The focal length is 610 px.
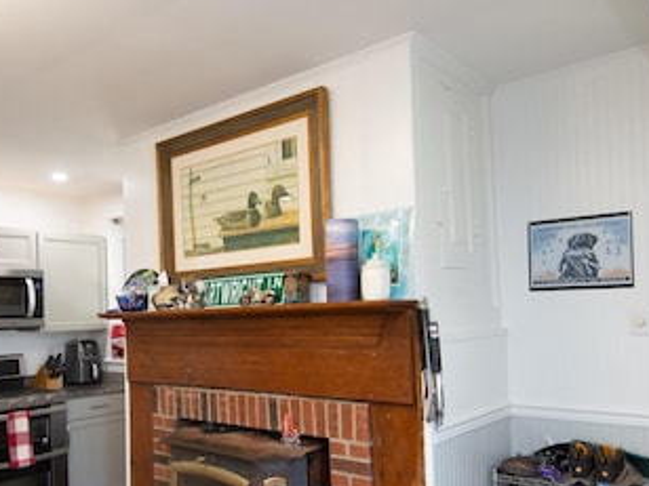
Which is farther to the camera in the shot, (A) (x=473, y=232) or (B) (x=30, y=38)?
(A) (x=473, y=232)

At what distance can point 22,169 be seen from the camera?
3922 millimetres

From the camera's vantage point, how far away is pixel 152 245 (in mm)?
3174

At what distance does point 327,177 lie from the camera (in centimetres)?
255

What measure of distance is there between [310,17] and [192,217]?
115cm

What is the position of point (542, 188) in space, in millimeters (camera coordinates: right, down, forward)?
(922, -219, 2871)

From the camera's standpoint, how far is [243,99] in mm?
2884

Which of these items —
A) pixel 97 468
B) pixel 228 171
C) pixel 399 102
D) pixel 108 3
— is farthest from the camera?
pixel 97 468

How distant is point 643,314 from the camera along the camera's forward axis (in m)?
2.63

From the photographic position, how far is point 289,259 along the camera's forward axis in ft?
8.65

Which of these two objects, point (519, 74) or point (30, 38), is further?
point (519, 74)

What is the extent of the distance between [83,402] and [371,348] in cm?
251

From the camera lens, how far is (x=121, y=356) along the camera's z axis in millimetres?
4611

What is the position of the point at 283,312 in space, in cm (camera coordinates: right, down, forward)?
(-17, 28, 239)

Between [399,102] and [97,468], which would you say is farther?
[97,468]

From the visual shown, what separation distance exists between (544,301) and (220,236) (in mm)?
1477

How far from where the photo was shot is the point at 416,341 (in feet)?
7.31

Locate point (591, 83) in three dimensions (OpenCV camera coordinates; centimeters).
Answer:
(107, -64, 281)

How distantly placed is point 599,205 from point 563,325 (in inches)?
20.3

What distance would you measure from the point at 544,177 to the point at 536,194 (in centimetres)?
8

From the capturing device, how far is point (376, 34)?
242 centimetres

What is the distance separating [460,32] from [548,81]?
2.06ft

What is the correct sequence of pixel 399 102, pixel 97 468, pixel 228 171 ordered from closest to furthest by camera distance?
1. pixel 399 102
2. pixel 228 171
3. pixel 97 468
